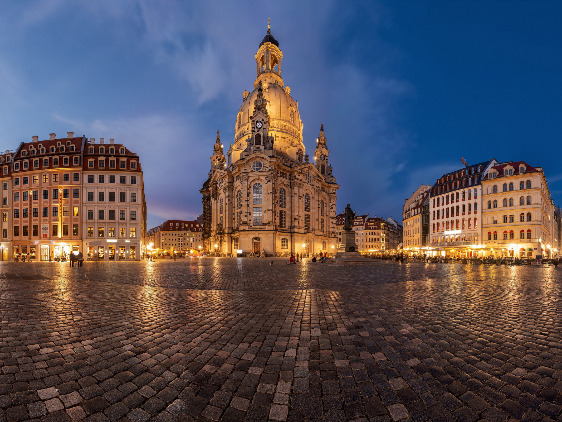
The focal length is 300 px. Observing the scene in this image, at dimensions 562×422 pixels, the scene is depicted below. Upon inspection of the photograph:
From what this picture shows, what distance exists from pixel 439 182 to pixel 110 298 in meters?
80.6

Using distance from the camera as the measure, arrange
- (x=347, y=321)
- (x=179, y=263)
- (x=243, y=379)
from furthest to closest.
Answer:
1. (x=179, y=263)
2. (x=347, y=321)
3. (x=243, y=379)

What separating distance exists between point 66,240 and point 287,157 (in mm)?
51371

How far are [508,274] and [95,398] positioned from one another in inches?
963

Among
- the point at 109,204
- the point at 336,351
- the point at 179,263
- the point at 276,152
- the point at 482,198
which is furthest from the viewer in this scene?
the point at 276,152

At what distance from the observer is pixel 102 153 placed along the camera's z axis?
5002 centimetres

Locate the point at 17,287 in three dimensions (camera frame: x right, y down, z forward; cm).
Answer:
(-1048, 304, 1148)

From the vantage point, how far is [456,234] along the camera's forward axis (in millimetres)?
67432

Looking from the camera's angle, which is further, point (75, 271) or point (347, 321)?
point (75, 271)

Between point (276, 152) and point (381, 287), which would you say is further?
point (276, 152)

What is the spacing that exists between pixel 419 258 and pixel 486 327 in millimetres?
48545

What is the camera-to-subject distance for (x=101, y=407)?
2880mm

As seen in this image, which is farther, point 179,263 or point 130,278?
point 179,263

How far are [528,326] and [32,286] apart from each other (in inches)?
640

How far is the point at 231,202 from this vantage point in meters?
73.4

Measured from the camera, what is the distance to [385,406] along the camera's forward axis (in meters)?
3.01

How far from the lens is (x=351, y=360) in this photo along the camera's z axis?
4174 mm

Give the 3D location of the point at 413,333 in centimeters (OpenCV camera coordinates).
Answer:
(236, 221, 554)

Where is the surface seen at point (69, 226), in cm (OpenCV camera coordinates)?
(-3474, 263, 4778)

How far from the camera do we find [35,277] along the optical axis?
15.9 m

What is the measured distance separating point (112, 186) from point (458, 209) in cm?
6929

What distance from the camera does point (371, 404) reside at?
305 centimetres

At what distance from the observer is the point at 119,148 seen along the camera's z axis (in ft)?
167
